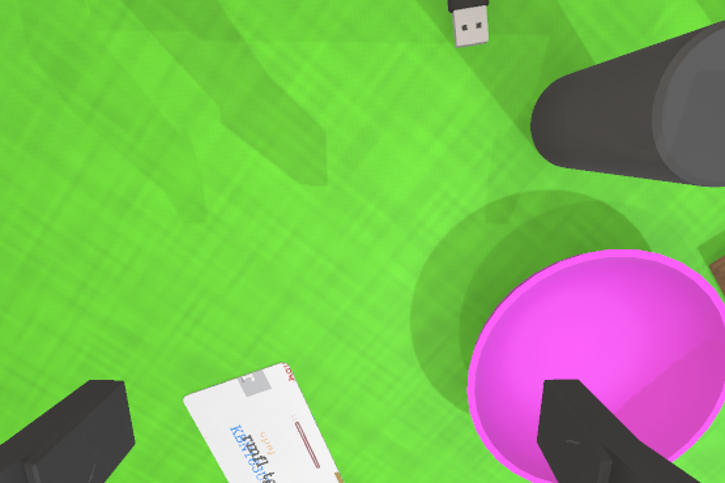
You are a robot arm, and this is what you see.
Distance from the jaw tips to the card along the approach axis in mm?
95 millimeters.
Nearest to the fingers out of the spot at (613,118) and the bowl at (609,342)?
The spot at (613,118).
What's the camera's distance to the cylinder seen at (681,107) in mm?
106 millimeters.
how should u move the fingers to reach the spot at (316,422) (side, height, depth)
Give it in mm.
20 millimeters to the left, 65 millimeters down and 96 millimeters forward.
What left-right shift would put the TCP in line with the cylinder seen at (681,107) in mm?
78 millimeters to the right.
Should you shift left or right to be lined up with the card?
Left.
